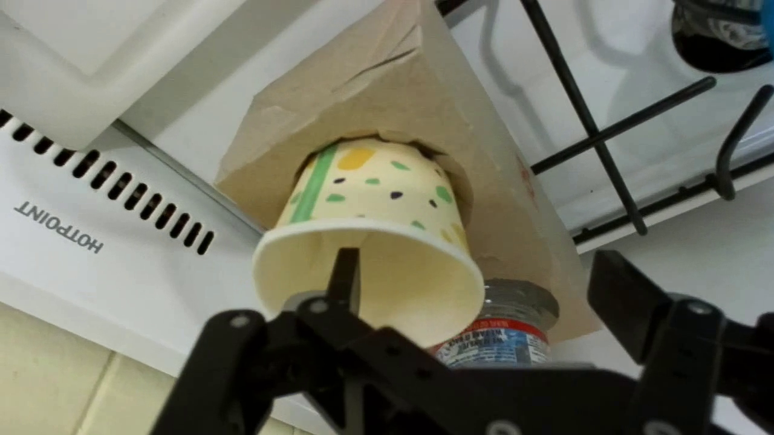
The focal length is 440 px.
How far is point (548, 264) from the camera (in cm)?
23.3
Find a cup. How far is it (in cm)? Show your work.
Position in the image: (372, 203)
Edge pixels: (280, 217), (469, 257)
Span in the image = sqrt((469 - 280)^2 + (257 - 217)^2) = 193 px
Physical span ≈ 6.9 cm
Depth = focal length * physical span / span in the image = 440 * 6.9 / 193 = 15.7 cm
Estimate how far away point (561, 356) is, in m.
0.418
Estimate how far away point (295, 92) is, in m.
0.205
